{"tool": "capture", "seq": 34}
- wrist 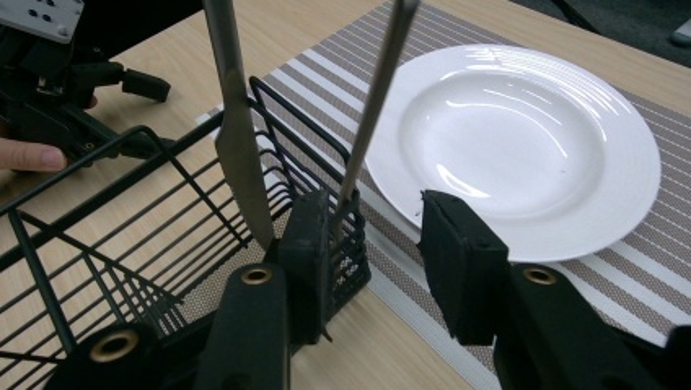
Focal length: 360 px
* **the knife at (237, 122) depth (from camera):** 0.168 meters.
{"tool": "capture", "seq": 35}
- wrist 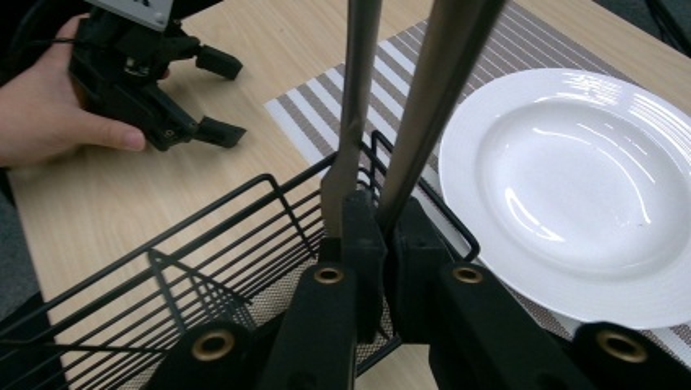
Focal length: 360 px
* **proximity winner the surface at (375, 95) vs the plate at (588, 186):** The plate at (588, 186).
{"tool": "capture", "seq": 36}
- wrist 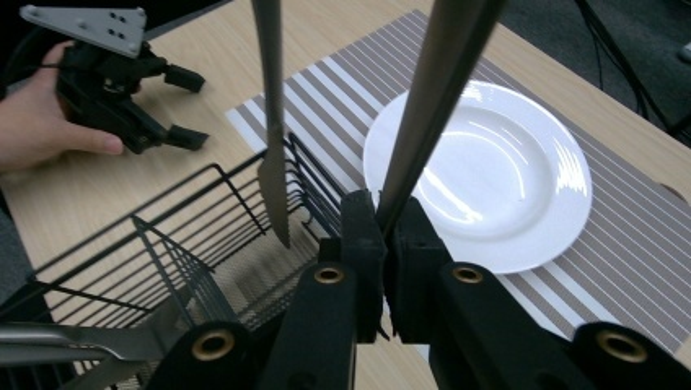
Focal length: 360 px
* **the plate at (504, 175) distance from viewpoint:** 0.359 meters.
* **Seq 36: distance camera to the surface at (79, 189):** 0.366 meters.
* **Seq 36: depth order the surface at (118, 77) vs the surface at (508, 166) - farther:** The surface at (508, 166).
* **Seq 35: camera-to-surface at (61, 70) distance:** 0.259 meters.
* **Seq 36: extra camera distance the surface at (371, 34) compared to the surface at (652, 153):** 0.085 meters.
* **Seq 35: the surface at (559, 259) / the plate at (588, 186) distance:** 0.073 meters.
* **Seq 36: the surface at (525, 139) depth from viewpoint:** 0.361 meters.
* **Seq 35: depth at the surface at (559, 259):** 0.254 meters.
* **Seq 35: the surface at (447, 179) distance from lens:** 0.262 meters.
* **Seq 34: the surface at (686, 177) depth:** 0.274 meters.
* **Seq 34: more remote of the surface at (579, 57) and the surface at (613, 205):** The surface at (579, 57).
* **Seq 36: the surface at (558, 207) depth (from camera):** 0.318 meters.
